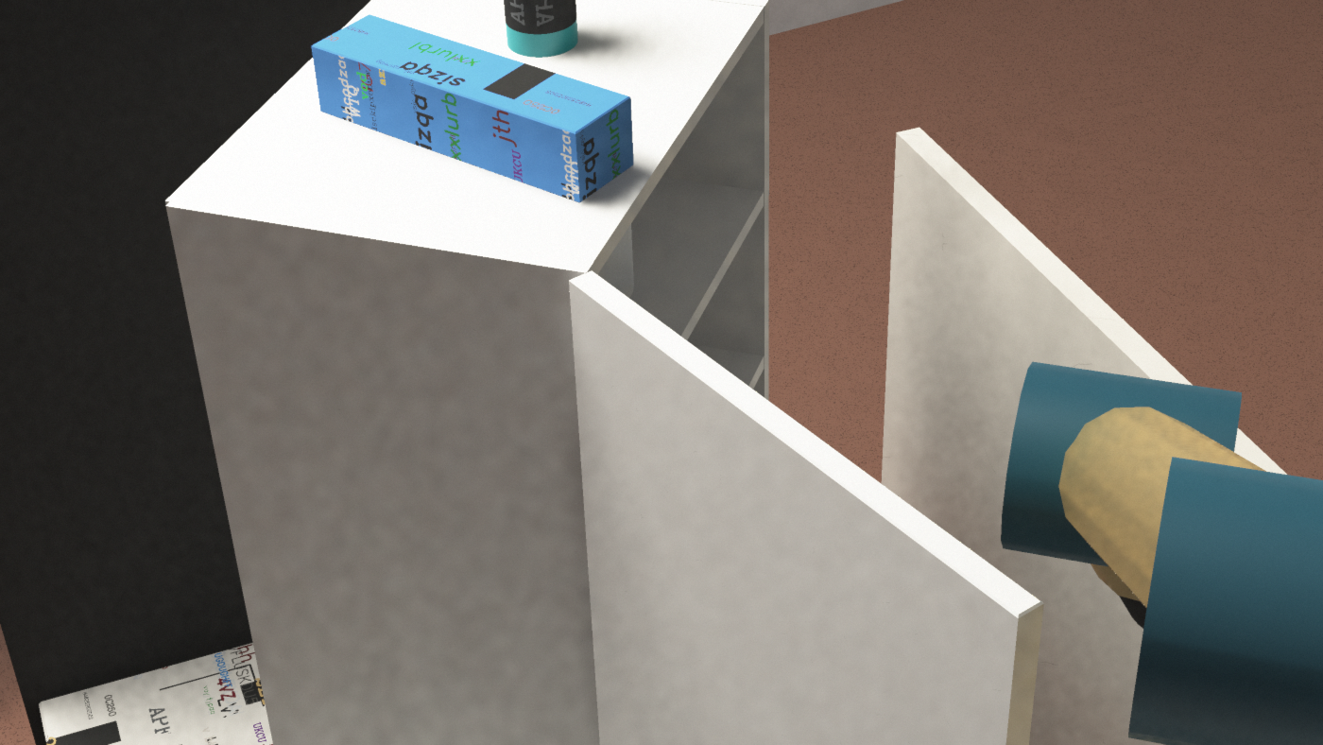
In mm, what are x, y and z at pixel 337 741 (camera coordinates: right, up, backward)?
(-204, -232, -1274)

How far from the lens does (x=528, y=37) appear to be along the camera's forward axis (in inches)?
46.73

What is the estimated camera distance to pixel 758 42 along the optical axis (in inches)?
49.42

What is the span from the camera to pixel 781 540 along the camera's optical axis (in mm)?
920

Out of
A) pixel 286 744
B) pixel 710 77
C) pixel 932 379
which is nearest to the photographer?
pixel 710 77

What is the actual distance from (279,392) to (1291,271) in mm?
2267

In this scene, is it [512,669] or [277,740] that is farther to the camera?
[277,740]

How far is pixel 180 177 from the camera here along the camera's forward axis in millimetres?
1335

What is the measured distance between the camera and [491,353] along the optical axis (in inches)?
41.32

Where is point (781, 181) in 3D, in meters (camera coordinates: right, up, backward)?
(0.196, 0.314, -3.322)

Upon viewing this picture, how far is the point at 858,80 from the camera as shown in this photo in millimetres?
3601

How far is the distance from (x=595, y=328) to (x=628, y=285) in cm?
22.3

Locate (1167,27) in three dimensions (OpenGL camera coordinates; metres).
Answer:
(0.932, 0.635, -3.735)

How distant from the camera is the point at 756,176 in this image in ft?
4.302

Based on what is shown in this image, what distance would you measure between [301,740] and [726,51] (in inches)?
19.99

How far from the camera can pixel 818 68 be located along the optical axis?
143.45 inches

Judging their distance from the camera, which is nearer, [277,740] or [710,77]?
[710,77]

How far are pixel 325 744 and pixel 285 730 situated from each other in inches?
1.09

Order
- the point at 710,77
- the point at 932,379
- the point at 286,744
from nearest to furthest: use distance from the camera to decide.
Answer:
the point at 710,77 < the point at 286,744 < the point at 932,379

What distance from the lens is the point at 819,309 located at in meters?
3.011

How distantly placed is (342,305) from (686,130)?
216mm
